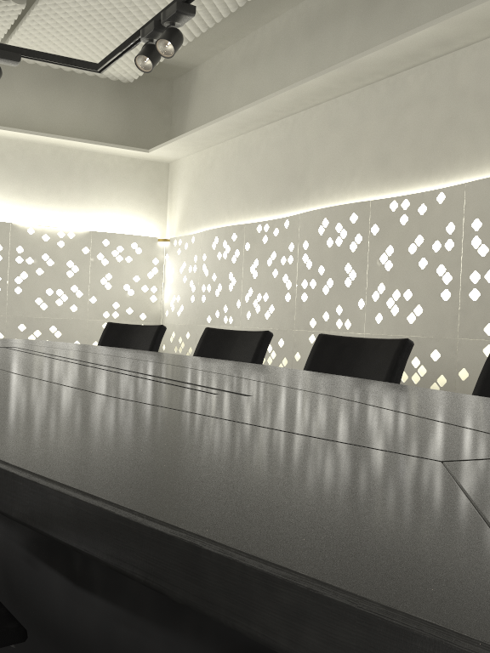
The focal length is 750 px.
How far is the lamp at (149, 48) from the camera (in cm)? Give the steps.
Edges: (156, 14), (147, 73)
Real size ≈ 26.1 cm
Apparent size = √((156 − 147)² + (73 − 14)²) = 60 px
Depth = focal length × real size ÷ apparent size = 750 × 26.1 ÷ 60 = 326.2 cm
